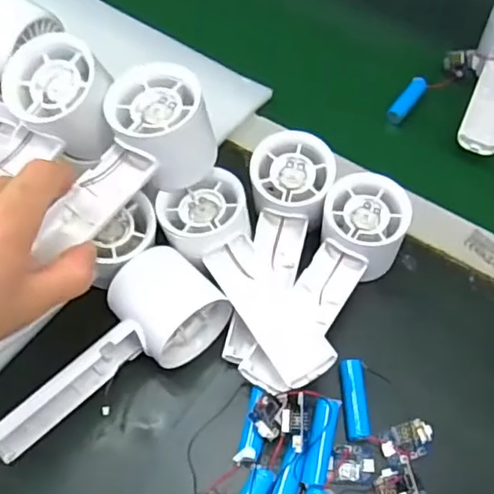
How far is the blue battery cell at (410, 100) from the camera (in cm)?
50.1
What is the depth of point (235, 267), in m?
0.345
